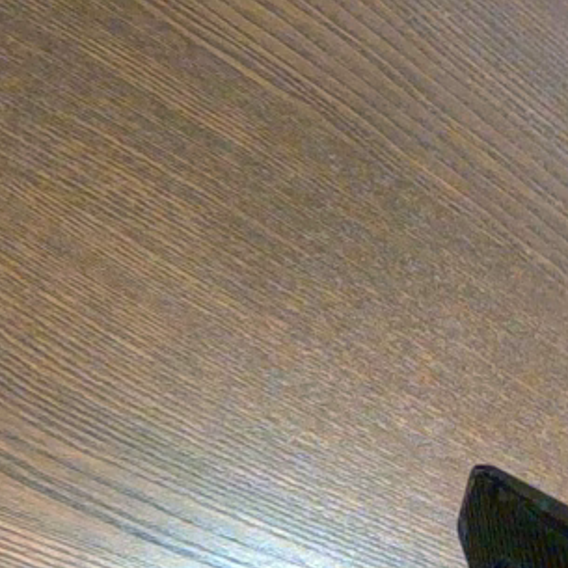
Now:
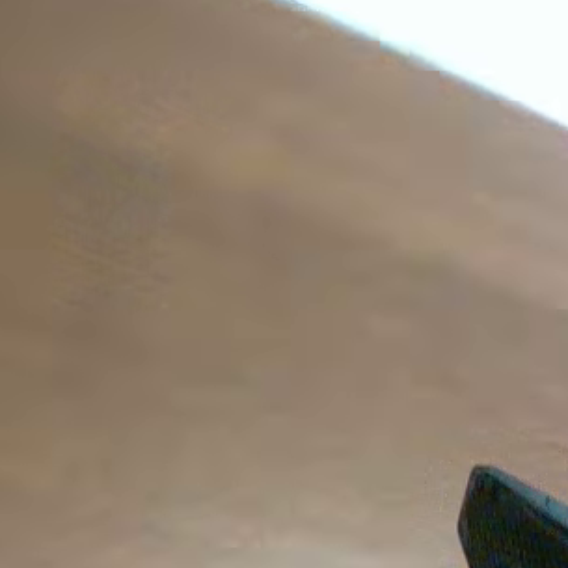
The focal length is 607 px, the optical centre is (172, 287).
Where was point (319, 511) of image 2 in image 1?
[529, 443]
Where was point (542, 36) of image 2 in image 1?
out of view
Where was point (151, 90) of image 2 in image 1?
out of view
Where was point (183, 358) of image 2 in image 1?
[429, 231]
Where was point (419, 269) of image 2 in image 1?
out of view
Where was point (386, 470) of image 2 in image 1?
out of view
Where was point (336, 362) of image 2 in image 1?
out of view
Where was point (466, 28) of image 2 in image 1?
out of view
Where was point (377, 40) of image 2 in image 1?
out of view
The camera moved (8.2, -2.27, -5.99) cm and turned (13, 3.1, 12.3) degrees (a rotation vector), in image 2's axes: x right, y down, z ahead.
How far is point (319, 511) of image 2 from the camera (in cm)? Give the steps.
In image 1: (529, 443)
Lens distortion: small
Without the rotation = (529, 443) rotated by (-13, -3.1, -12.3) degrees = (551, 509)
Shift in x = 551 − 319 = 232 px
Pixels from centre = 551 − 172 = 379 px
Depth = (focal length × move right − pixels from centre × move ahead) / shift = (607 × 8.2 − 379 × (-5.99)) / 232 = (4977.4 − (-2270.21)) / 232 = 7247.61 / 232 = 31.2 cm
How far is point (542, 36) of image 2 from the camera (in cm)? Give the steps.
In image 1: out of view, so can't triangulate
Estimated depth ≈ 38.7 cm
